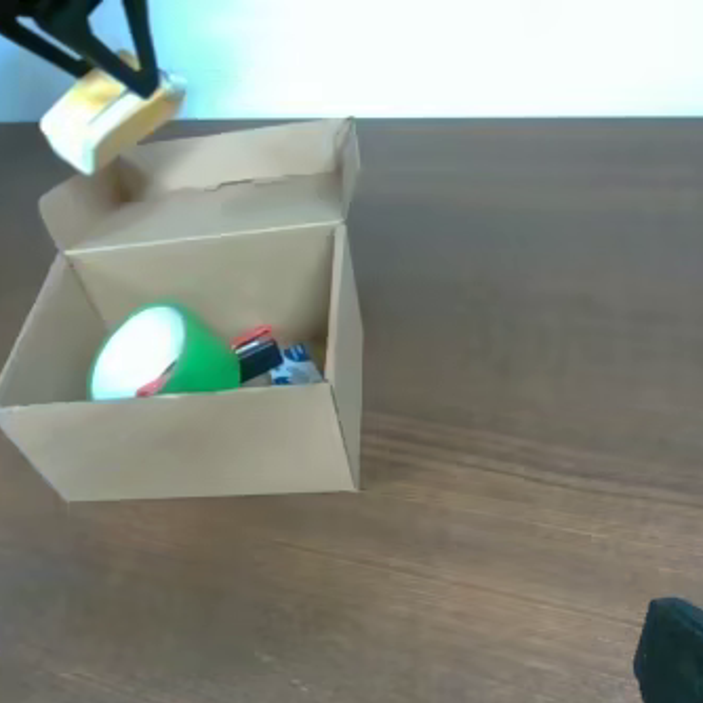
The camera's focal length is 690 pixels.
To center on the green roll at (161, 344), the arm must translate left.
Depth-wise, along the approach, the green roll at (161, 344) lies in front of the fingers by 31.7 cm.
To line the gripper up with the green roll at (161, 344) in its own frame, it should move 9.7 cm to the left and 8.5 cm down.
